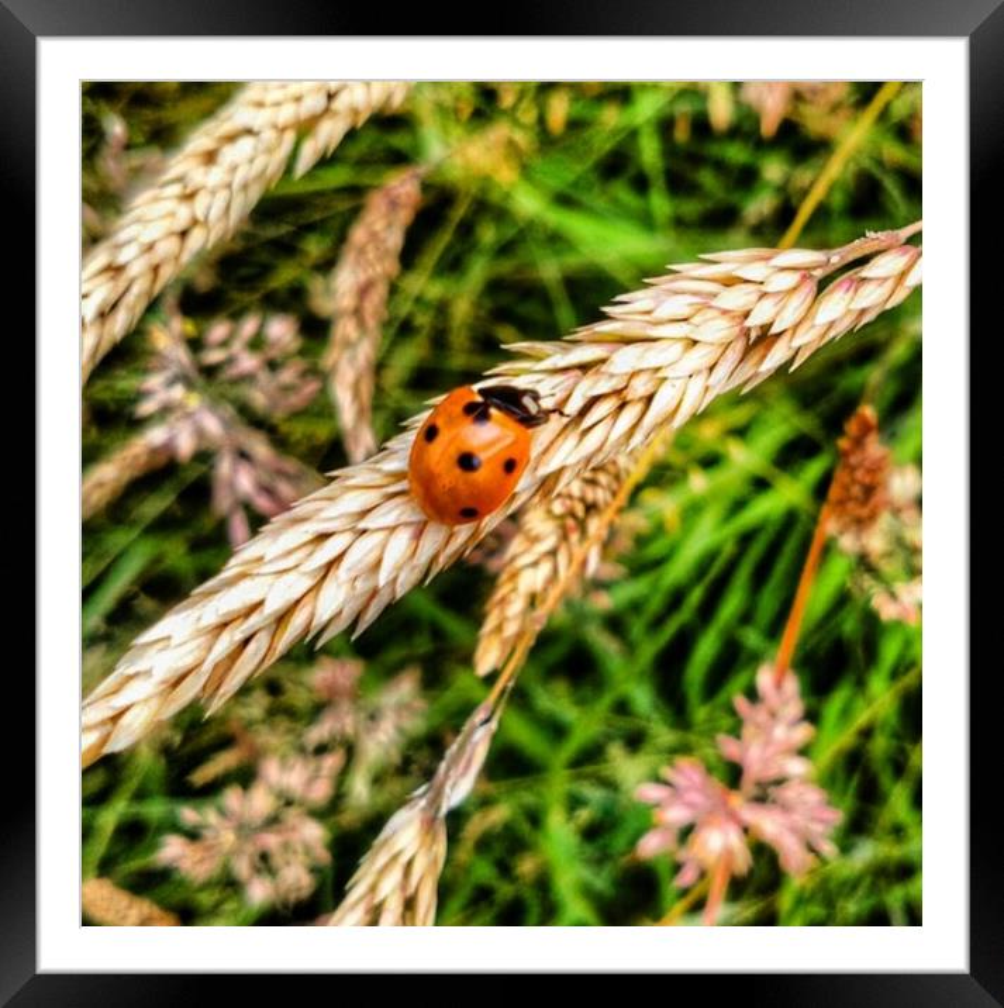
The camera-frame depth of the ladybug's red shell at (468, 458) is 5.9 cm.
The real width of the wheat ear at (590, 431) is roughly 0.7 cm.
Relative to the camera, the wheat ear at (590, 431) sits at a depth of 6.0 cm.
